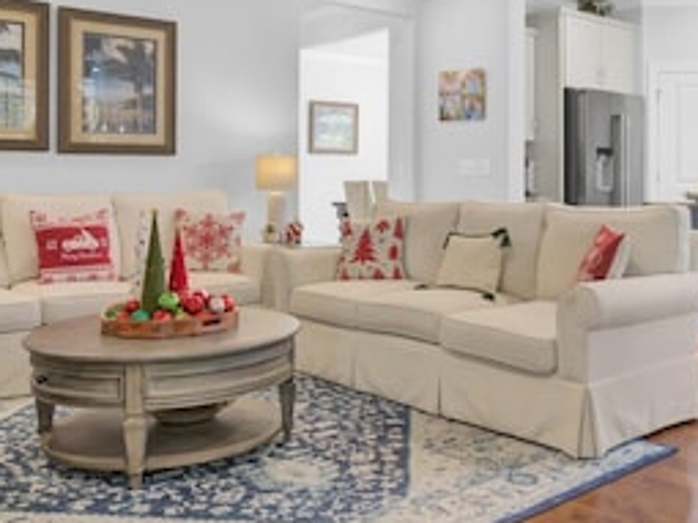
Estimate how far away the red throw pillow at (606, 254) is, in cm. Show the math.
Endpoints: (602, 225), (602, 281)
True size: about 23.0 cm
Size in pixels = 281 - 225 = 56 px
Focal length: about 870 px
Depth = focal length * true size / size in pixels = 870 * 23.0 / 56 = 357.3 cm
